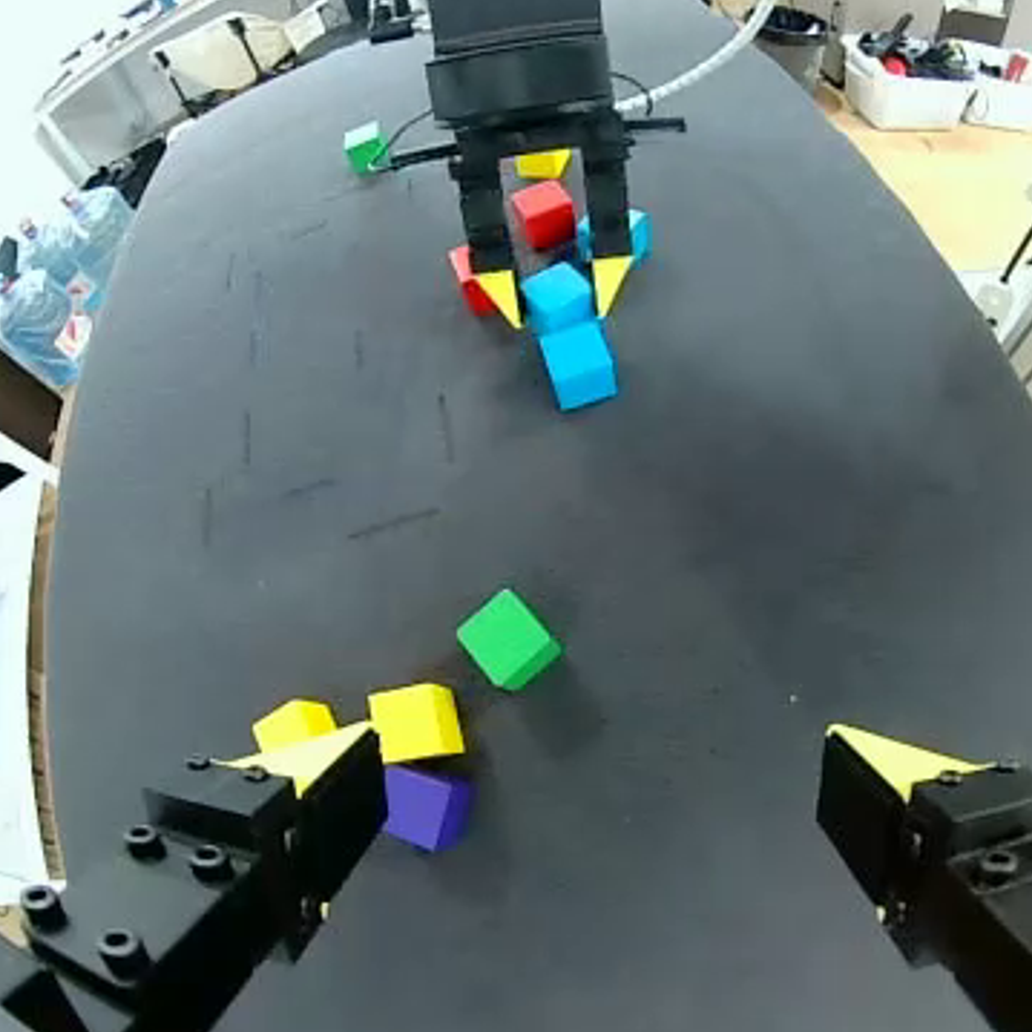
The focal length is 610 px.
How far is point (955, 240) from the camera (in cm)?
131.2
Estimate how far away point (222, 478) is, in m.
0.325
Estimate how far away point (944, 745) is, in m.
0.233
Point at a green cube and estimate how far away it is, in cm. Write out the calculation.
Pixel: (504, 636)
Opposite edges: (480, 610), (535, 674)
Apparent size = sqrt((535 - 480)^2 + (674 - 610)^2) = 84 px
True size ≈ 3.5 cm
Depth = focal length * true size / apparent size = 610 * 3.5 / 84 = 25.4 cm
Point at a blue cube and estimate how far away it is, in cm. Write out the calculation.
Pixel: (582, 369)
Opposite edges: (568, 330), (592, 400)
Apparent size = sqrt((592 - 568)^2 + (400 - 330)^2) = 74 px
True size ≈ 3.8 cm
Depth = focal length * true size / apparent size = 610 * 3.8 / 74 = 31.3 cm
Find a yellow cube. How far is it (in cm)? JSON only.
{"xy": [415, 717], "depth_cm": 23.8}
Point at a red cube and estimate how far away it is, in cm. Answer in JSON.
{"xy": [544, 205], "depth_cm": 33.4}
